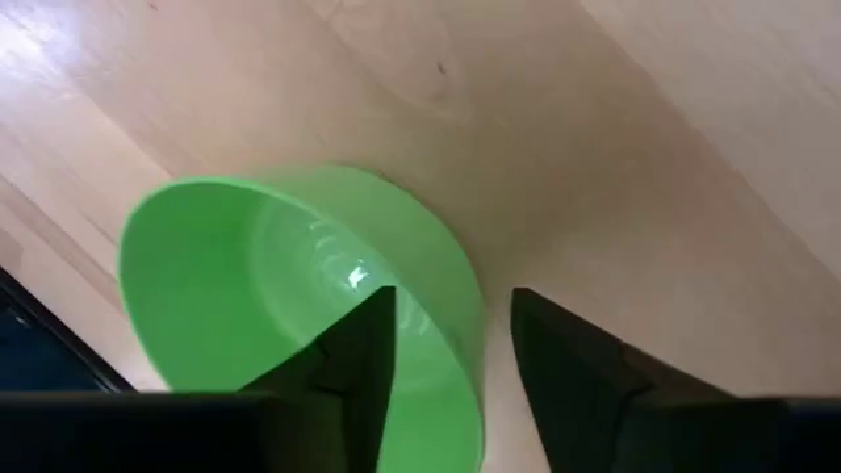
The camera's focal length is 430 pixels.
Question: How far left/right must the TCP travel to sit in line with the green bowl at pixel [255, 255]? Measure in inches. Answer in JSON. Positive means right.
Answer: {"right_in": -2.8}

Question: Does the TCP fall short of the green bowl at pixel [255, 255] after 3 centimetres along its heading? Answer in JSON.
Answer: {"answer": true}

